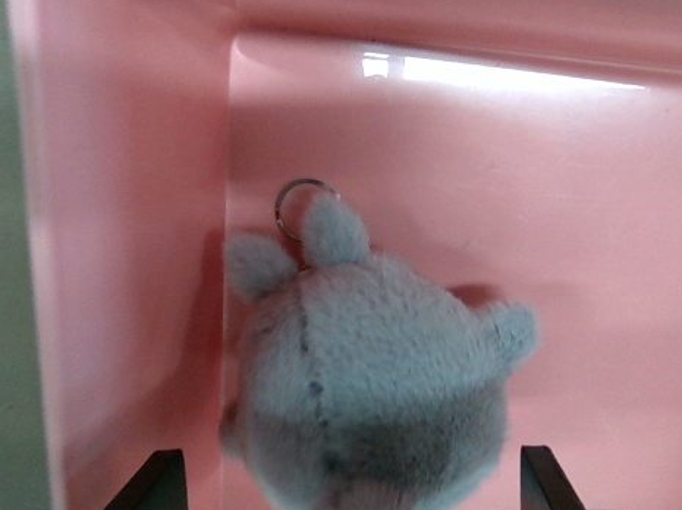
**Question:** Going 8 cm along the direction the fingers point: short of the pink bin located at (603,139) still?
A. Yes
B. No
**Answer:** B. No

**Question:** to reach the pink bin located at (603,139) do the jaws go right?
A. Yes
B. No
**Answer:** A. Yes

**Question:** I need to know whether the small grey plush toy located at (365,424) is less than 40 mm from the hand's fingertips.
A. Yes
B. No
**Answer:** A. Yes

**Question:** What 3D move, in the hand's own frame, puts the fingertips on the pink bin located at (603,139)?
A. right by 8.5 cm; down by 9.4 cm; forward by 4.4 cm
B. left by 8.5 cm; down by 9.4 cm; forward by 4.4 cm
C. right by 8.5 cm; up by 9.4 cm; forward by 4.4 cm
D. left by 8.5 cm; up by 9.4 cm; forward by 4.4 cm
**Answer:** C. right by 8.5 cm; up by 9.4 cm; forward by 4.4 cm

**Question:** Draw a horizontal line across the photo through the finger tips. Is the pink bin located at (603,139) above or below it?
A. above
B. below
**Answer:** A. above

